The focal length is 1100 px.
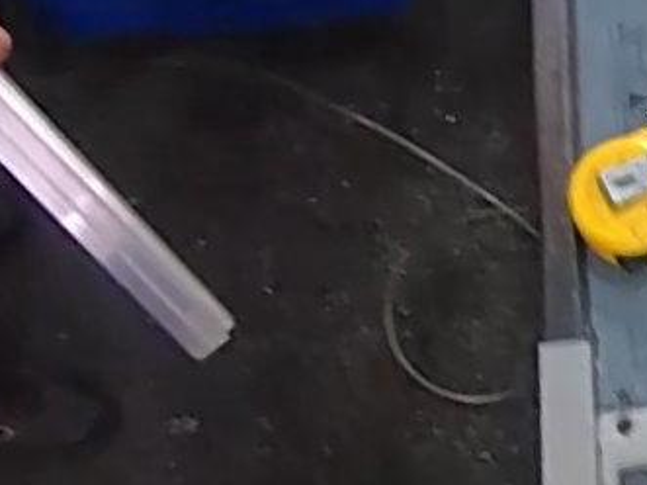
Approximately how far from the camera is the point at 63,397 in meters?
1.530

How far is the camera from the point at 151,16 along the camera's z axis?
1.655 metres

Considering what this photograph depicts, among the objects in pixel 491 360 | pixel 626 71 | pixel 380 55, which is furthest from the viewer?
pixel 380 55

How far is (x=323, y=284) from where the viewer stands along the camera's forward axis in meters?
1.602

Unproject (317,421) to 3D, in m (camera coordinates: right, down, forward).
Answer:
(-0.007, 0.247, 1.547)

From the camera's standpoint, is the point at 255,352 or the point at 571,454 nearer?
the point at 571,454

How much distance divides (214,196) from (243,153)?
79 millimetres

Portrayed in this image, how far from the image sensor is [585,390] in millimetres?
574

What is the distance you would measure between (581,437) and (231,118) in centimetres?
116.2

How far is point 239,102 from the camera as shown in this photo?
1673mm

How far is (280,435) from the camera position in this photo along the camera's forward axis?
154.2 cm

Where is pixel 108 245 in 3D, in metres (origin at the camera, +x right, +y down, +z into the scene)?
(-0.113, 0.001, 0.597)

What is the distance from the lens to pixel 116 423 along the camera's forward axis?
140.6 cm

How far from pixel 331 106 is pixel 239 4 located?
20.3 cm

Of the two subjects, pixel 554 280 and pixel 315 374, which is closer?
pixel 554 280

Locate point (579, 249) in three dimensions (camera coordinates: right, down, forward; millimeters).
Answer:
(143, 4, 609)

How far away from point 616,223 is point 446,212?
102.0 centimetres

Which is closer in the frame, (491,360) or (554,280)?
(554,280)

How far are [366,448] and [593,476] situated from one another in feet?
3.201

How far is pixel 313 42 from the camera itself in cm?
171.2

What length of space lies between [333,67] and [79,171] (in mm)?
1143

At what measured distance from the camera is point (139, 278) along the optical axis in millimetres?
607

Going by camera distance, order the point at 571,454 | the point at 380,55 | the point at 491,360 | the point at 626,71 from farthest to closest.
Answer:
the point at 380,55 → the point at 491,360 → the point at 626,71 → the point at 571,454
